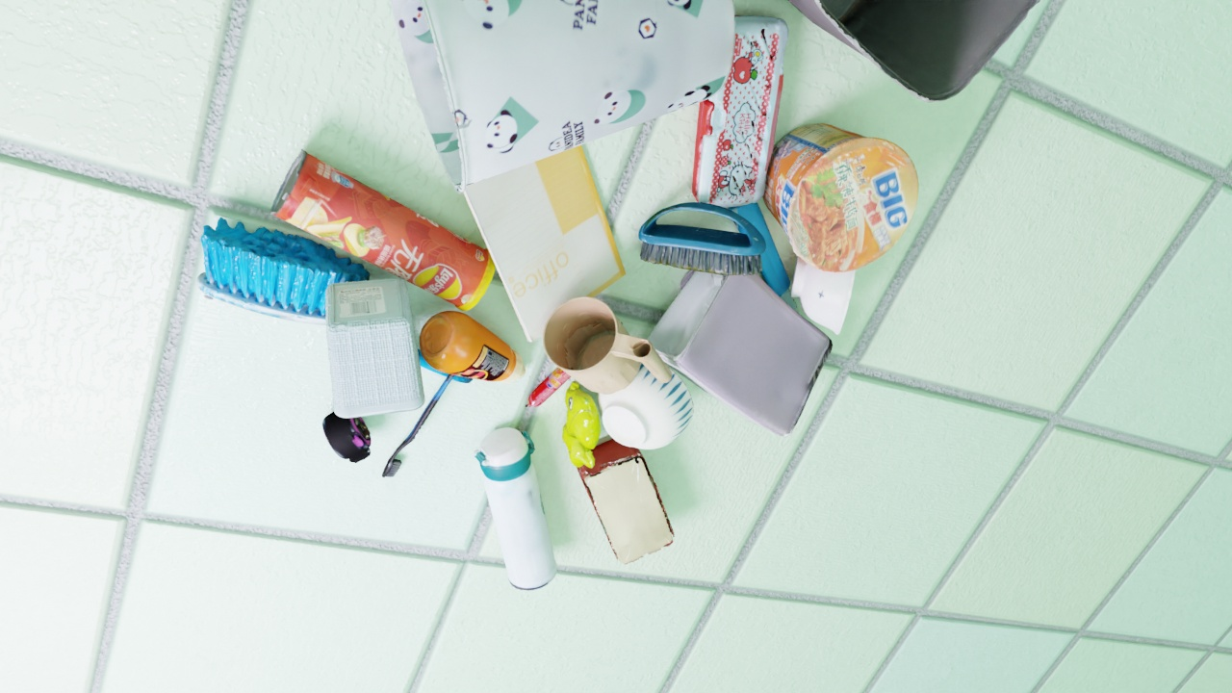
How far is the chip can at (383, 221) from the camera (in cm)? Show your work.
Edges: (284, 182), (488, 286)
True span across the view ≈ 23.0 cm
Apparent span = √((488 - 284)² + (286 - 182)²) = 229 px
Focal length ≈ 880 px
Depth = focal length · true span / apparent span = 880 · 23.0 / 229 = 88.4 cm
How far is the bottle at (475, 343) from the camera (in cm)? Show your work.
Edges: (419, 344), (522, 362)
True span across the view ≈ 11.5 cm
Apparent span = √((522 - 419)² + (362 - 344)²) = 105 px
Depth = focal length · true span / apparent span = 880 · 11.5 / 105 = 96.4 cm
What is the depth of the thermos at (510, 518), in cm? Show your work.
Edges: (499, 428), (538, 588)
True span across the view ≈ 20.8 cm
Apparent span = √((538 - 499)² + (588 - 428)²) = 165 px
Depth = focal length · true span / apparent span = 880 · 20.8 / 165 = 110.9 cm
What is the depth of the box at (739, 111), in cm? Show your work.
Edges: (752, 16), (725, 206)
True span across the view ≈ 20.3 cm
Apparent span = √((752 - 725)² + (206 - 16)²) = 192 px
Depth = focal length · true span / apparent span = 880 · 20.3 / 192 = 93.0 cm
